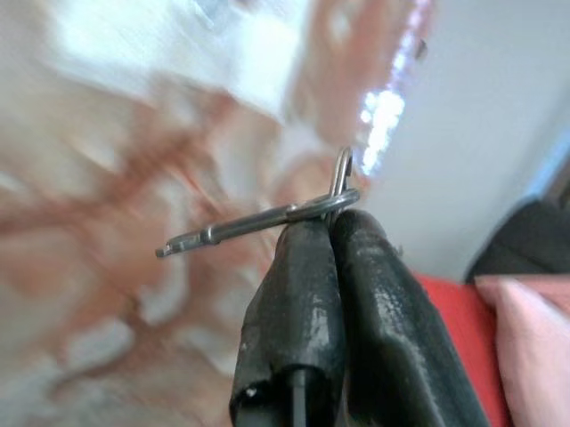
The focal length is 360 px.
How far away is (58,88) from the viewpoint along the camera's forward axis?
0.369 feet

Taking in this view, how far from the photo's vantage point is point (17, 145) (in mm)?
112

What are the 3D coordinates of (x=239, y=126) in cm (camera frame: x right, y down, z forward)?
(-2.0, -3.9, 17.0)

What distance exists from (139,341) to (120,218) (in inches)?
2.89

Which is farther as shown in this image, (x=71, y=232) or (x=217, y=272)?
(x=217, y=272)

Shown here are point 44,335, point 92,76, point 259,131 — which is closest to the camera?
point 92,76

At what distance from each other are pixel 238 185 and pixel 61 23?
0.10 meters

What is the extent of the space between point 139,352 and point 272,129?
0.14 m

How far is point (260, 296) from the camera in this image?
6.6cm

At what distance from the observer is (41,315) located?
0.14 metres

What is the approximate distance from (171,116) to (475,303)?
0.90 metres

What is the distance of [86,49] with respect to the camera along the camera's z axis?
11.4 cm

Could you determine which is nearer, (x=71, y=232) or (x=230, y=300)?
(x=71, y=232)

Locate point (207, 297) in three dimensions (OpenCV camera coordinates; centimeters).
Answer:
(-4.2, 5.1, 20.5)

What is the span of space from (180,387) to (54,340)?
0.10 m

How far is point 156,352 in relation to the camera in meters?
0.19

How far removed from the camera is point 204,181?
0.17m

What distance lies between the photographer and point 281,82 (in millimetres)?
176

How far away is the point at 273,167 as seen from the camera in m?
0.20

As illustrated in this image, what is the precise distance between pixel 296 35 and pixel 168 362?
7.43 inches

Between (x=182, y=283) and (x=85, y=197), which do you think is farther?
(x=182, y=283)

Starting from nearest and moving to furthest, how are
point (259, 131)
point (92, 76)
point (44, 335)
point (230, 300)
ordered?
point (92, 76), point (44, 335), point (259, 131), point (230, 300)

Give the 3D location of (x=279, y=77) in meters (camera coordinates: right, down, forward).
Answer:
(-0.001, -0.064, 0.174)
